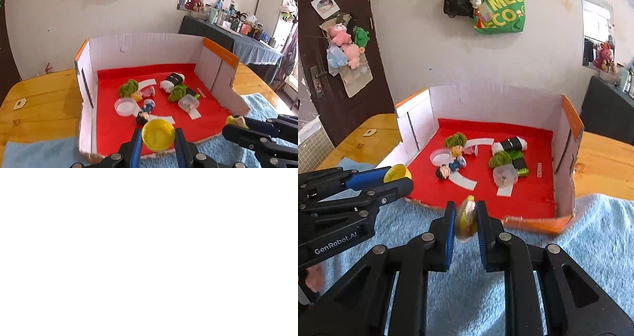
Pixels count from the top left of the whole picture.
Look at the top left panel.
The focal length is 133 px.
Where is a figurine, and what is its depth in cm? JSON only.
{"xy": [145, 113], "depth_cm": 21.1}
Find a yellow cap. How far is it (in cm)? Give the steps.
Position in the image: (158, 134)
Endpoints: (157, 118), (159, 152)
Span in the image = sqrt((159 - 157)^2 + (152 - 118)^2) = 34 px
Real span: about 3.0 cm
Distance = focal length * real span / span in the image = 133 * 3.0 / 34 = 11.7 cm
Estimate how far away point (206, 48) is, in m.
0.295
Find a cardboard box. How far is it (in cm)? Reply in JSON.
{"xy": [144, 49], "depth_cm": 28.5}
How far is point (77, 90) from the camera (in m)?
0.273
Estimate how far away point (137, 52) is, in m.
0.284
